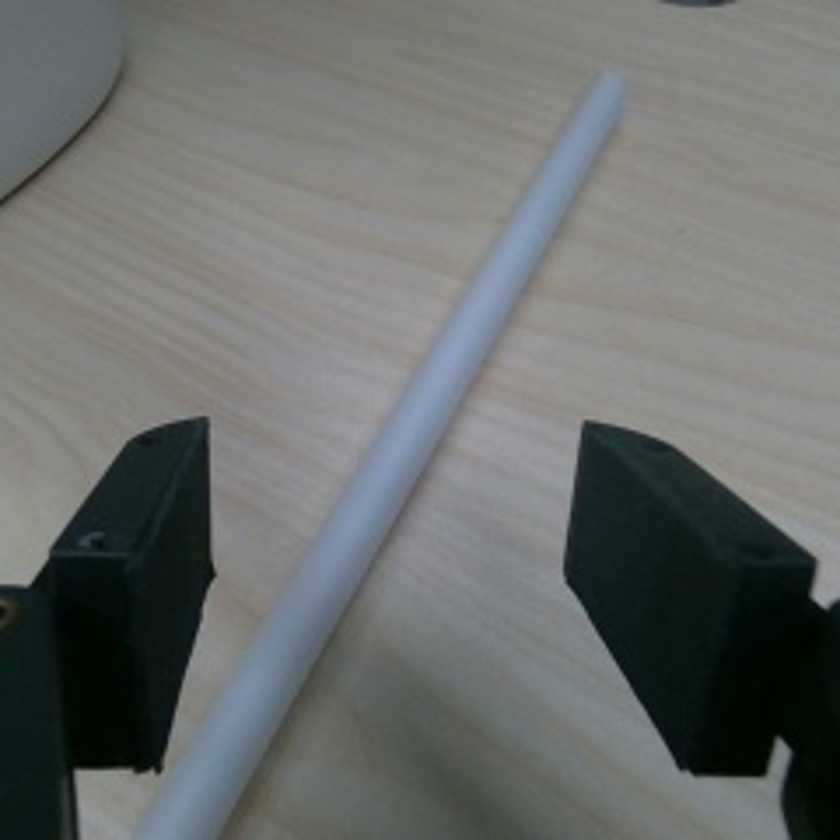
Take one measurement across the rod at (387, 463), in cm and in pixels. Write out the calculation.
Real size: about 1.2 cm
Edge pixels: (368, 452), (419, 482)
Size in pixels = sqrt((419 - 368)^2 + (482 - 452)^2) = 59 px
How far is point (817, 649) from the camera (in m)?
0.067
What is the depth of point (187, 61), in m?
0.240
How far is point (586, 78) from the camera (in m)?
0.230
